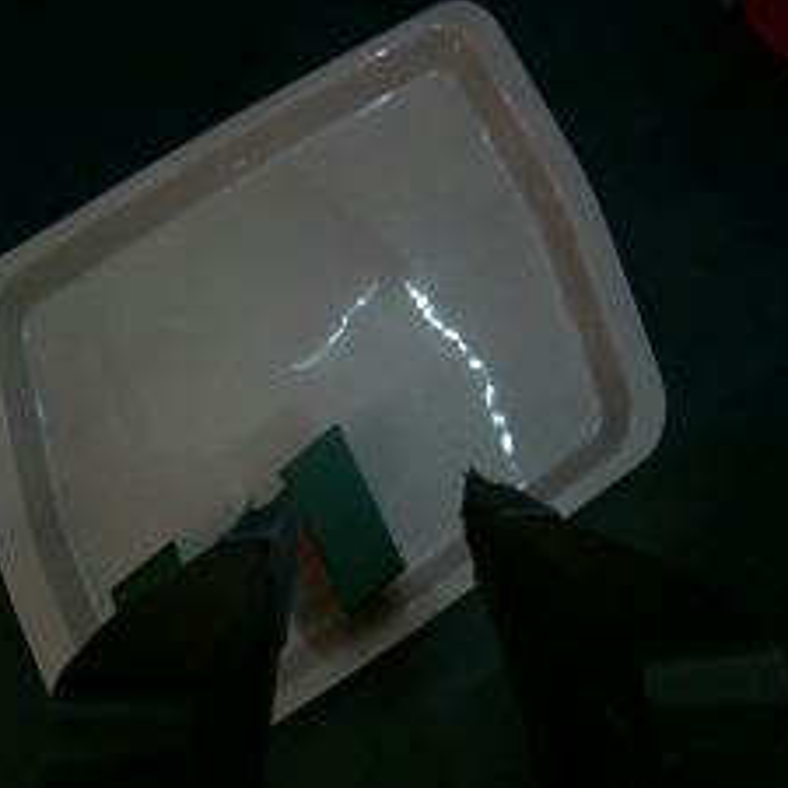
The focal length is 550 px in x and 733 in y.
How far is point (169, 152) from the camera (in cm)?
20.7
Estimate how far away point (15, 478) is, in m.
0.176
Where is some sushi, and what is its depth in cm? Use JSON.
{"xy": [341, 523], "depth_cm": 15.1}
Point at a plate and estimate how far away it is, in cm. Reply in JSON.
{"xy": [152, 295], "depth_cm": 19.6}
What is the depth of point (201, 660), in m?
0.076
